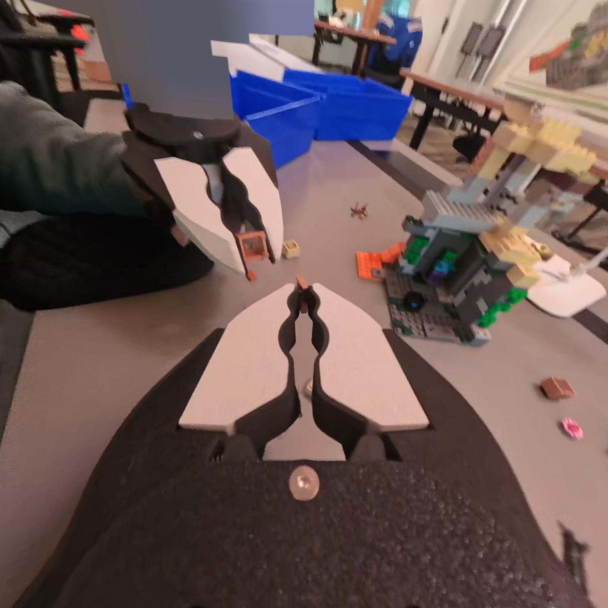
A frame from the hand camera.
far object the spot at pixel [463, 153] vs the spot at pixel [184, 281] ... The spot at pixel [463, 153]
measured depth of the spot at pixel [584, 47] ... 30.2 centimeters
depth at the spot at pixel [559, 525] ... 17.6 centimeters
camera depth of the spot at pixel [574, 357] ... 28.4 centimeters
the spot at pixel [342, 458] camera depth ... 18.2 centimeters
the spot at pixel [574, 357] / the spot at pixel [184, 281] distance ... 43.1 centimeters
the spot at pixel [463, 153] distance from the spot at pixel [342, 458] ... 253.6 centimeters
